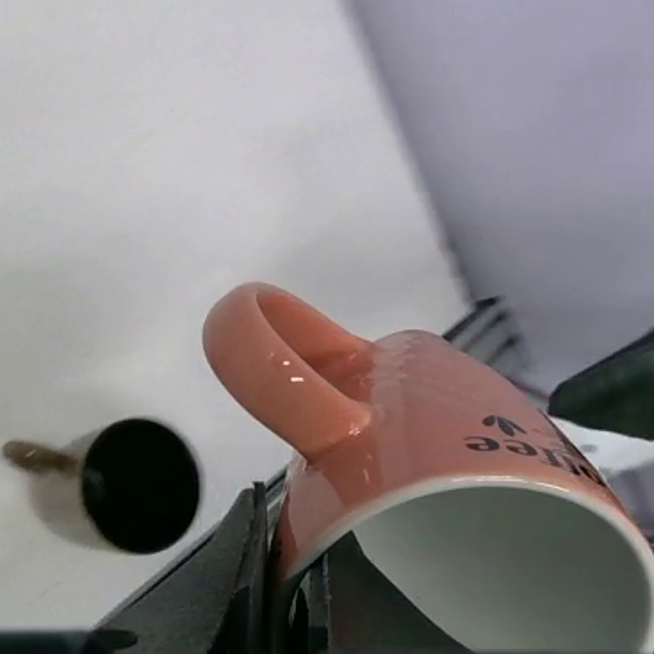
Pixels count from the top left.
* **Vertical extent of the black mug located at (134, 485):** 0.085 m
